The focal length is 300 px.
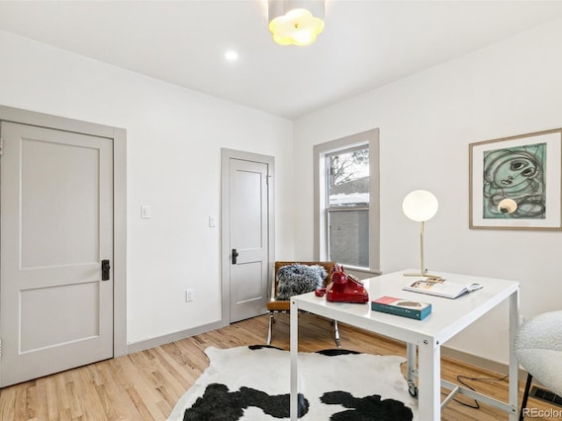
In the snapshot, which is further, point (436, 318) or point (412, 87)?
point (412, 87)

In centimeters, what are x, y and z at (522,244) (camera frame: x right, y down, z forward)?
(187, 26, 241)

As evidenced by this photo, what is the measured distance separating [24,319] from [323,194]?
3324mm

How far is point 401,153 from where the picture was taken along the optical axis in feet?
10.3

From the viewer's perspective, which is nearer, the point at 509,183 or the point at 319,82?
the point at 509,183

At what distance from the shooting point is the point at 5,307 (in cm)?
221

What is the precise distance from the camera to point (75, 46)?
244 centimetres

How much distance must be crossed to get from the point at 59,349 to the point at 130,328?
0.55 metres

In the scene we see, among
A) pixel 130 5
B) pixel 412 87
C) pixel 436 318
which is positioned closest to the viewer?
pixel 436 318

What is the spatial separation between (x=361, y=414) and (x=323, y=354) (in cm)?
87

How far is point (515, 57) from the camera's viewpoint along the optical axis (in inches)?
96.0

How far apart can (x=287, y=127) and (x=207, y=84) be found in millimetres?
1465

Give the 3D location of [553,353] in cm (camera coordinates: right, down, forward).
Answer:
(140, 74, 161)

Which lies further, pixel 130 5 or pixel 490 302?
pixel 130 5

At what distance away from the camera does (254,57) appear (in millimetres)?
2653

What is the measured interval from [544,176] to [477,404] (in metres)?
1.71

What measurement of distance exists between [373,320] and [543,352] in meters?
1.06

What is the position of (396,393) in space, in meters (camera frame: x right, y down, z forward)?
(0.81, 1.29, 2.15)

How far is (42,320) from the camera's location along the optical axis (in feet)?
7.79

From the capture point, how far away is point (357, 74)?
301 cm

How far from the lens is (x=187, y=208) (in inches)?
128

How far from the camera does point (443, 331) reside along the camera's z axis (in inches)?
45.1

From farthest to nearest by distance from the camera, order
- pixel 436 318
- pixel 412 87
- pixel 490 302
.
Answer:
pixel 412 87
pixel 490 302
pixel 436 318
